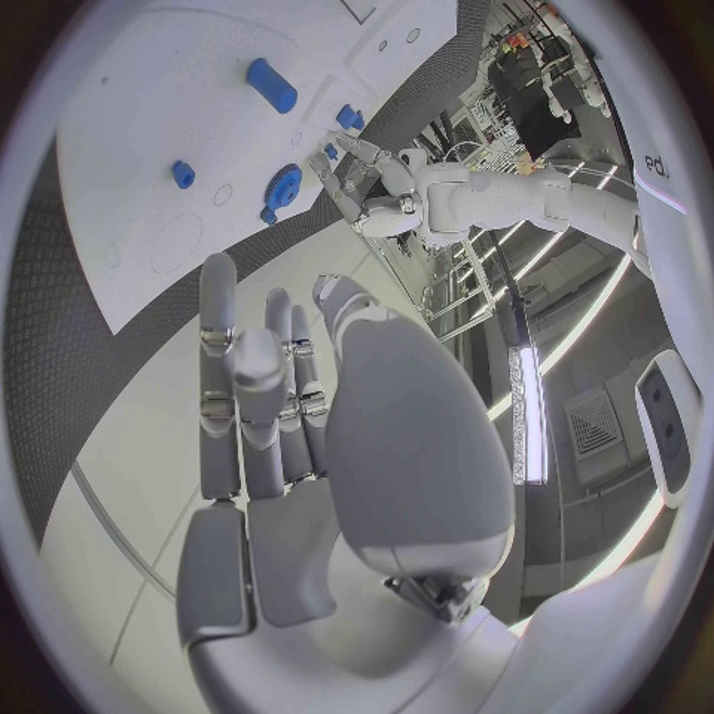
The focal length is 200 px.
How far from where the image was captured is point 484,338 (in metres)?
2.417

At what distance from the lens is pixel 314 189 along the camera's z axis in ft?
1.111

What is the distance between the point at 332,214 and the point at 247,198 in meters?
0.434

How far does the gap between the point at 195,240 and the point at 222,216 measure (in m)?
0.039

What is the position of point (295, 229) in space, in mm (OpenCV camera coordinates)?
(-134, -247, 439)

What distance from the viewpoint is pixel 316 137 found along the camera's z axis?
0.202 metres

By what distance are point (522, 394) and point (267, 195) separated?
82.0cm

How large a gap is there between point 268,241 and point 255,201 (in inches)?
6.02

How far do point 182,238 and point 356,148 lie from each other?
0.236 m

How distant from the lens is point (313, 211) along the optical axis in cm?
43.5

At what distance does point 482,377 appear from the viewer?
2.213 m

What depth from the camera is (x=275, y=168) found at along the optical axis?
0.654 feet

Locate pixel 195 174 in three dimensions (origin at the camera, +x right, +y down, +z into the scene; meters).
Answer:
(-0.129, -0.122, 0.111)

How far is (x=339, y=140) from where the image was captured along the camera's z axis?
223mm

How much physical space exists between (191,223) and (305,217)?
0.325 meters

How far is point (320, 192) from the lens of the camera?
376mm

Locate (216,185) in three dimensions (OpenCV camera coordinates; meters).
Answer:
(-0.130, -0.134, 0.142)

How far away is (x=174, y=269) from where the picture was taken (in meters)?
0.171
